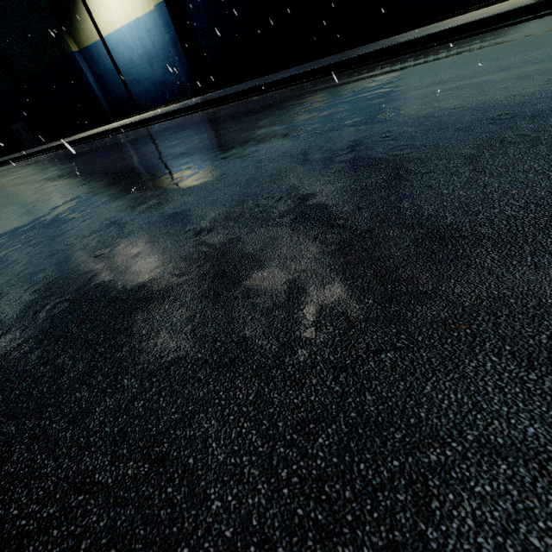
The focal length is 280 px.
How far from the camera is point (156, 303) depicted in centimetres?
150

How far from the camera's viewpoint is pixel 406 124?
2762mm

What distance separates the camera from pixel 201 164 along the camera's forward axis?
12.4 ft

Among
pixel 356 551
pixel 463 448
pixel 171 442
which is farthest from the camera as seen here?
pixel 171 442

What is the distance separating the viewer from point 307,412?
2.75ft

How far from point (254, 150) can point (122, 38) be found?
2484 centimetres

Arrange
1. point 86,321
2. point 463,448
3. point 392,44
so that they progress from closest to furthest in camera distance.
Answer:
point 463,448, point 86,321, point 392,44

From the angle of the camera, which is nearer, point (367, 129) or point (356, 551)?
point (356, 551)

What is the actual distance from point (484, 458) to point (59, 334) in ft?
6.20

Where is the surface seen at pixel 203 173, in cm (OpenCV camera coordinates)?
(-89, -125, 337)

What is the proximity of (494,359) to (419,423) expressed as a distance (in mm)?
311

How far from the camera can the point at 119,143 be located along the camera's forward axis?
945cm

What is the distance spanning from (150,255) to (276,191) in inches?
43.8

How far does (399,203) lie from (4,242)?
4.31 metres

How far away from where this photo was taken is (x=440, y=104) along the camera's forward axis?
9.81 feet

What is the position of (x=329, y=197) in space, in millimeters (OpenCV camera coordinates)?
(378, -547, 1936)

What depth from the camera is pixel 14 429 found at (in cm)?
108

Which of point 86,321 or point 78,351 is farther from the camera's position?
point 86,321

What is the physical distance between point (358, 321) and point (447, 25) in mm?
11571

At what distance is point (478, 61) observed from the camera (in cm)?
390

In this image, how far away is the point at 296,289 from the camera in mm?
1285

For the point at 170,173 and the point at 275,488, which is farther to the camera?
the point at 170,173

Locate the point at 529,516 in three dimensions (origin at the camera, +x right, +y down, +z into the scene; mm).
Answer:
(516, 490, 562)
